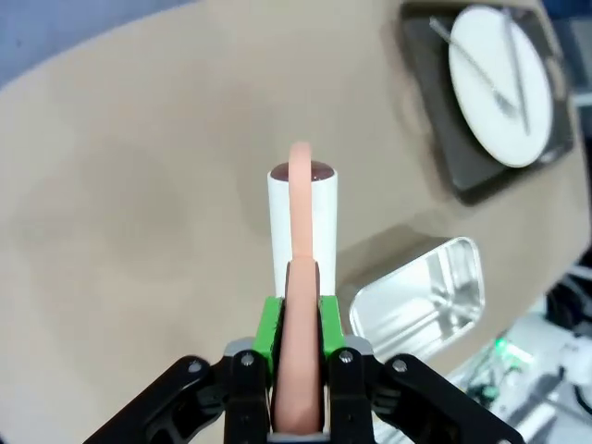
**Question:** So how far away from us is the spot at pixel (506, 402) in this picture?
**Answer:** Around 77.1 cm

**Question:** Distance of the spot at pixel (121, 229) from the lens?
**Answer:** Around 31.1 cm

**Question:** The spot at pixel (437, 326) — depth?
**Answer:** Around 41.1 cm

